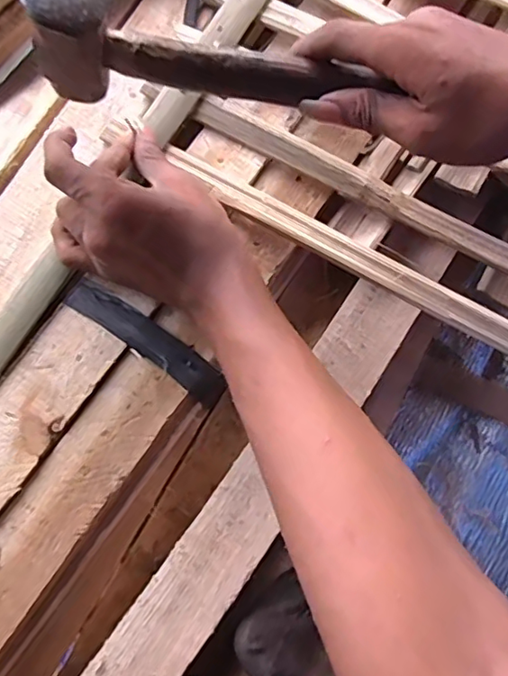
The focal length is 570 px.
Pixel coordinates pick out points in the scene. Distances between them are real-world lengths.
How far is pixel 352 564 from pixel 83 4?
256 millimetres

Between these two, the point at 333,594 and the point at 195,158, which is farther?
the point at 195,158

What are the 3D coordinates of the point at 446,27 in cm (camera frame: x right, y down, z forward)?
(8.9, -14.5, 24.7)

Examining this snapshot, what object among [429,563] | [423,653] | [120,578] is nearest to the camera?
[423,653]

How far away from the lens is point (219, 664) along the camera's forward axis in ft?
1.220

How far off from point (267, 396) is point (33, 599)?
0.203 meters

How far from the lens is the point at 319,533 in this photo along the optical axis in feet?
0.777

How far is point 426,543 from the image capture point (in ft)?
0.766

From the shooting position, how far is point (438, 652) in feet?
0.667

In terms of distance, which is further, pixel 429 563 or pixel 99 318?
pixel 99 318

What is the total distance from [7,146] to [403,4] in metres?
0.309

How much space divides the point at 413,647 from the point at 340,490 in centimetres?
6.1

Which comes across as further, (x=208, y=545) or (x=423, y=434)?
(x=423, y=434)

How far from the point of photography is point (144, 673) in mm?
368

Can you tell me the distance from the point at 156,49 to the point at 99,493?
257 mm

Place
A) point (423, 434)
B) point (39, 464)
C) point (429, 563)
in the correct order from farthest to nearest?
point (423, 434) → point (39, 464) → point (429, 563)

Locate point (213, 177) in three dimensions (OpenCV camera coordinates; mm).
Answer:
(-27, -109, 380)

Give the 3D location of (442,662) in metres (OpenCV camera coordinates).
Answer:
(0.065, 0.110, 0.201)

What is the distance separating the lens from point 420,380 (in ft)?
1.610

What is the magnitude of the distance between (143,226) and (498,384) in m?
0.329

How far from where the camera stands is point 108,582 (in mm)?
409

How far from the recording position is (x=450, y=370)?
487 millimetres

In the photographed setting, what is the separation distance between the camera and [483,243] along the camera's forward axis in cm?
37.1
